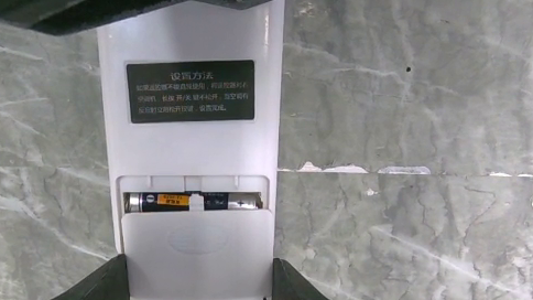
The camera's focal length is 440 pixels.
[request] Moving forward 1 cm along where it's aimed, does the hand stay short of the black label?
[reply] Yes.
